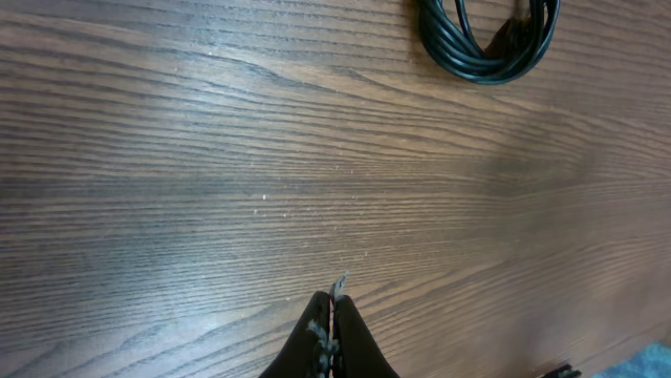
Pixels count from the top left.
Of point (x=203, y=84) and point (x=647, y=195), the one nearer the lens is point (x=203, y=84).
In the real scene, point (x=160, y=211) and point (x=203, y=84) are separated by 74 millimeters, point to point.
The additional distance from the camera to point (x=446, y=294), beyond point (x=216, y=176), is 134 millimeters.
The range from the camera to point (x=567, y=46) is 319 millimeters.
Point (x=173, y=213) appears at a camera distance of 194 millimeters.
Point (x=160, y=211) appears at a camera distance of 190 millimeters.
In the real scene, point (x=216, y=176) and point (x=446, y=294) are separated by 248 millimeters, point to point.
